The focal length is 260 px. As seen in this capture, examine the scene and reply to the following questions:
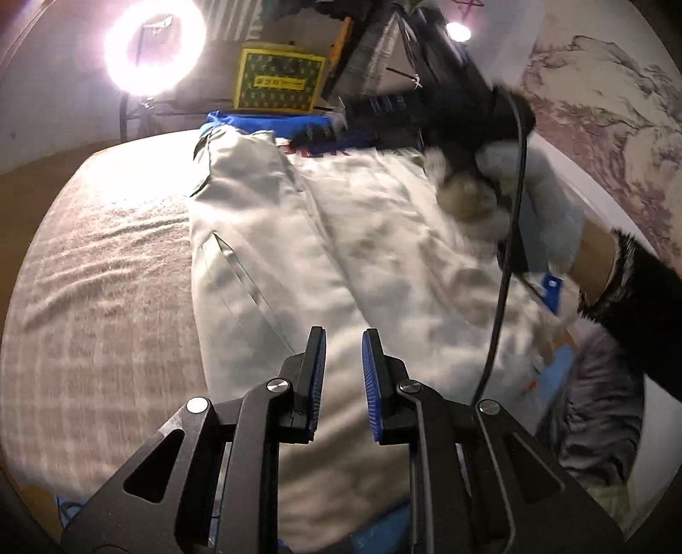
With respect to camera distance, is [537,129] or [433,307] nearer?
[433,307]

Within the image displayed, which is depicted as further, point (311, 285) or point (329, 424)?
point (311, 285)

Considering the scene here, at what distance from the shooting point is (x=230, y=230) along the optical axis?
0.848ft

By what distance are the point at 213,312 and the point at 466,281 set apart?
0.31 metres

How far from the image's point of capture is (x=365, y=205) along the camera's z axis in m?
0.39

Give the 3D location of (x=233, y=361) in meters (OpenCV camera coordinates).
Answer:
(-0.086, 0.071, 0.188)

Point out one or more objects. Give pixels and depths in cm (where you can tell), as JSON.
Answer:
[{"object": "bed", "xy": [107, 264]}, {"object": "ring light", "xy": [156, 47]}, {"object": "box", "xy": [279, 81], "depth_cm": 85.8}]

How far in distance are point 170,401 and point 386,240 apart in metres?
0.30

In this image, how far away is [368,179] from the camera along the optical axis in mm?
453

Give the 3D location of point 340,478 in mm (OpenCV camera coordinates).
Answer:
(-1, 148, 146)

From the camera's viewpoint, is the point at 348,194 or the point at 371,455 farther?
the point at 348,194

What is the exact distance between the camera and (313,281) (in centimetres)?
25.4

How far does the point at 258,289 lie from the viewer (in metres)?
0.23

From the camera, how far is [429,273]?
0.32 m

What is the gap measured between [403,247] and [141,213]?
35.8cm

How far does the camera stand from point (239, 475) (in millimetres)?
43

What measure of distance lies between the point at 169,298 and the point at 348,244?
8.28 inches

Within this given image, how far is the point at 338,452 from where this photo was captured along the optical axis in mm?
157
